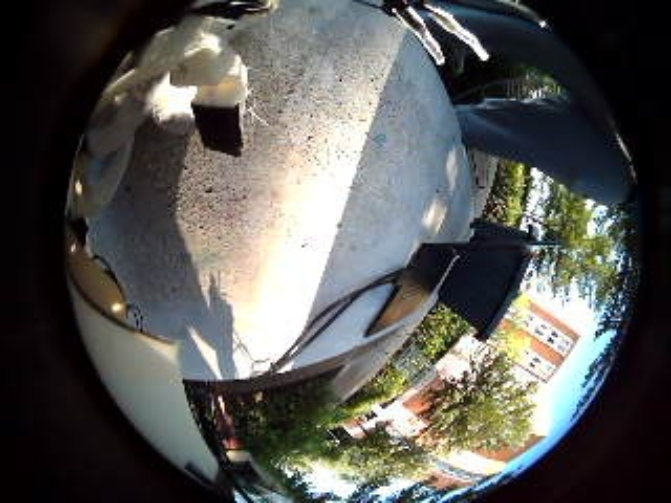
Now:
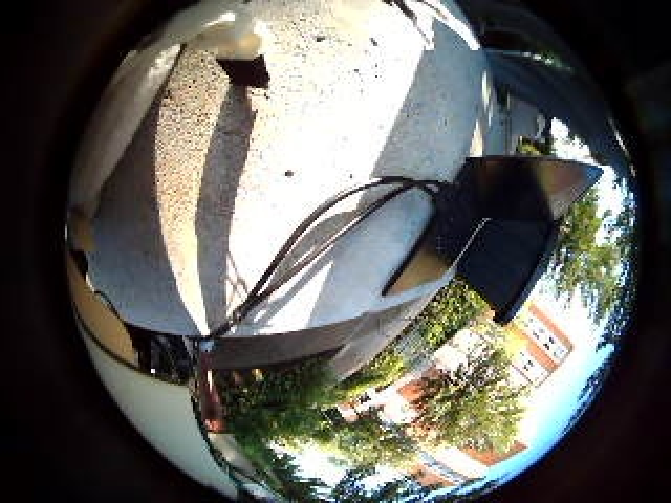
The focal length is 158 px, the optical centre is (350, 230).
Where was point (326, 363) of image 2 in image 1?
[327, 383]
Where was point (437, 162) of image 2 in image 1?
[394, 259]
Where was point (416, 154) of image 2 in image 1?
[375, 266]
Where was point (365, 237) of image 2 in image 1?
[346, 314]
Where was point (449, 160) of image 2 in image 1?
[406, 249]
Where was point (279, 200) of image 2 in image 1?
[297, 319]
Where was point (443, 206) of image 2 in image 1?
[402, 281]
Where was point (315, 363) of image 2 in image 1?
[317, 384]
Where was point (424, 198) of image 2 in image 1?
[387, 280]
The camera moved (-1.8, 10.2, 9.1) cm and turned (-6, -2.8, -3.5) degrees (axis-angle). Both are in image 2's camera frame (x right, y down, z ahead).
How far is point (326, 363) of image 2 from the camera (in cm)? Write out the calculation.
Match in image 1: (327, 383)
Lens distortion: too large to triangulate
Depth by eye ≈ 168.8 cm
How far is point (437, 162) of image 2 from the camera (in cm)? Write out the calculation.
Match in image 1: (394, 259)
Lens distortion: too large to triangulate
Depth by eye ≈ 15.6 cm
